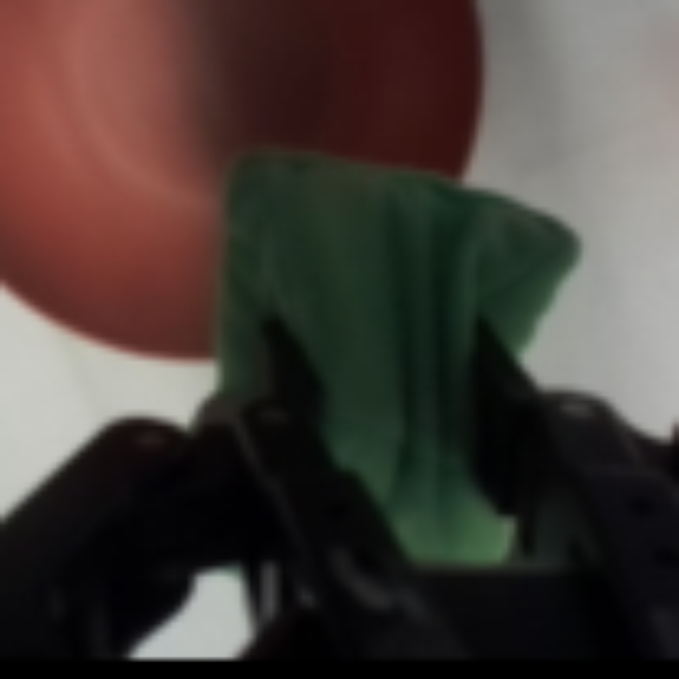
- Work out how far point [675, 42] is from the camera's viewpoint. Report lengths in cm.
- 28 cm
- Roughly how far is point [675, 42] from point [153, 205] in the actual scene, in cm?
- 20 cm
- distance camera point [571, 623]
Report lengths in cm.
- 9 cm
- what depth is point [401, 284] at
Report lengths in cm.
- 15 cm
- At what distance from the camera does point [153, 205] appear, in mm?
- 296 mm
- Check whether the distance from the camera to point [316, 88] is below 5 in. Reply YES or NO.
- NO
